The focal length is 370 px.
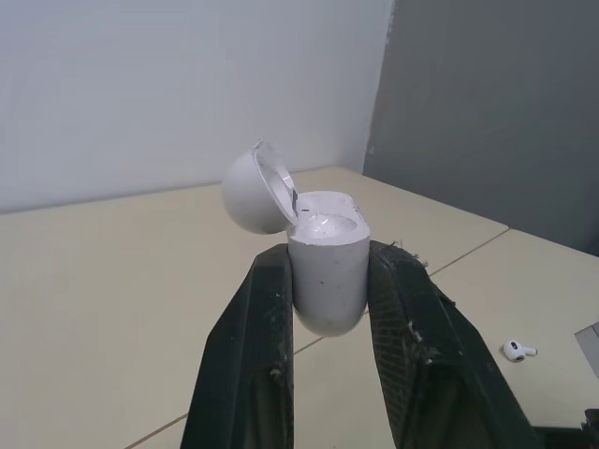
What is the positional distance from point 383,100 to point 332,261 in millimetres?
857

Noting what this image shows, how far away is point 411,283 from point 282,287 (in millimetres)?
26

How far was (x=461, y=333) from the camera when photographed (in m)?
0.064

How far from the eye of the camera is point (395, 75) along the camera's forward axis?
82.8cm

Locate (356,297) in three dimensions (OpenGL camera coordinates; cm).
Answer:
(1.3, -1.7, -8.5)

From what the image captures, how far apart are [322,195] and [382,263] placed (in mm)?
27

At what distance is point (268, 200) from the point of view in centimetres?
8.6

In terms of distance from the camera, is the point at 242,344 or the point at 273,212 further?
the point at 273,212

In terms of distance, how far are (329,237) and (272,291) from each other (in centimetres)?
1.8

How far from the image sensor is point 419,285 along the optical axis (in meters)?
0.073

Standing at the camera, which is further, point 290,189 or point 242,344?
point 290,189

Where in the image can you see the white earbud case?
[325, 267]

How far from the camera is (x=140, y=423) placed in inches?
8.78

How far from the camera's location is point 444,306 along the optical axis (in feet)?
0.222

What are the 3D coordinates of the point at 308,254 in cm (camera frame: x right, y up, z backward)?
(0.2, -0.7, -8.1)

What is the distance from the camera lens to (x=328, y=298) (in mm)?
84

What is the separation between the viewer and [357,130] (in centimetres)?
87.7

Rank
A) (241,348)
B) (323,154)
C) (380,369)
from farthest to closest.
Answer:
(323,154), (380,369), (241,348)
